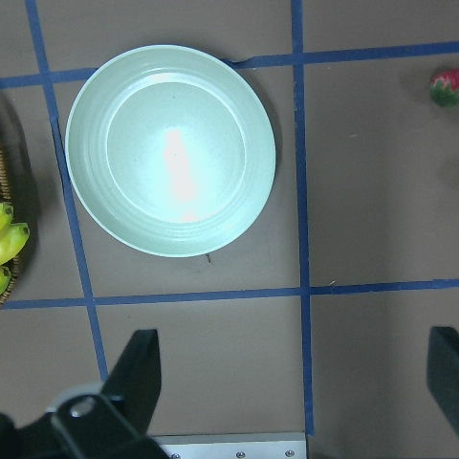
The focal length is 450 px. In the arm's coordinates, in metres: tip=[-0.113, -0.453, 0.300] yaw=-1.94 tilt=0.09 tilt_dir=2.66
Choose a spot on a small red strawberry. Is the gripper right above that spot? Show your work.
Small red strawberry: at (448, 85)
Going straight down, the gripper lands at: (282, 178)
Gap right in the picture ≈ 0.144 m
Gap up in the picture ≈ 0.086 m
Picture right, in the arm's axes = (cos(yaw), sin(yaw)) = (cos(-1.94), sin(-1.94)) = (-0.361, -0.933)
Picture up, in the arm's axes = (-sin(yaw), cos(yaw)) = (0.933, -0.361)
Move = gap right × picture right + gap up × picture up = 0.144 × (-0.361, -0.933) + 0.086 × (0.933, -0.361) = (0.028, -0.165) m
New position = tip + move = (-0.113, -0.453) + (0.028, -0.165) = (-0.085, -0.618) m
Length of the move = √(0.028² + (-0.165)²) = 0.167 m
Lined up (within 0.02 m)? 0.167 ≥ 0.02, so no
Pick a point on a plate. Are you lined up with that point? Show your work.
Plate: at (171, 141)
Going straight down, the gripper lands at: (282, 178)
Gap right in the picture ≈ -0.106 m
Gap up in the picture ≈ 0.039 m
Picture right, in the arm's axes = (cos(yaw), sin(yaw)) = (cos(-1.94), sin(-1.94)) = (-0.361, -0.933)
Picture up, in the arm's axes = (-sin(yaw), cos(yaw)) = (0.933, -0.361)
Move = gap right × picture right + gap up × picture up = -0.106 × (-0.361, -0.933) + 0.039 × (0.933, -0.361) = (0.075, 0.085) m
New position = tip + move = (-0.113, -0.453) + (0.075, 0.085) = (-0.038, -0.368) m
Length of the move = √(0.075² + 0.085²) = 0.113 m
Lined up (within 0.02 m)? 0.113 ≥ 0.02, so no
